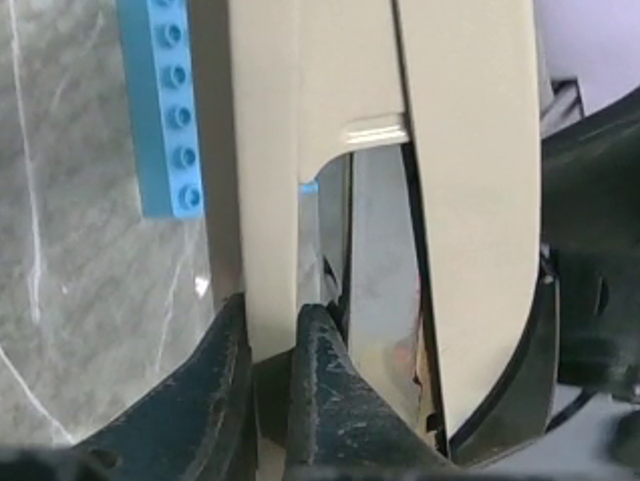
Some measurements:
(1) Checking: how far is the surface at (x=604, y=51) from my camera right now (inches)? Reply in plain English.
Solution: 26.3 inches or so.
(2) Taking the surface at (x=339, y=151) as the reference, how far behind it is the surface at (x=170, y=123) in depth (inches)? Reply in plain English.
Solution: Estimated 7.7 inches.
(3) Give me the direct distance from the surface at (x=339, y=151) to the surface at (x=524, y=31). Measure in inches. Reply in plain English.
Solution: Around 1.2 inches, point to point.
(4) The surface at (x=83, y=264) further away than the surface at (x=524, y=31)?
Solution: yes
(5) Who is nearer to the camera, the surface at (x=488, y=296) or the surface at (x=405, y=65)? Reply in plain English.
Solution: The surface at (x=405, y=65), by the look of it.
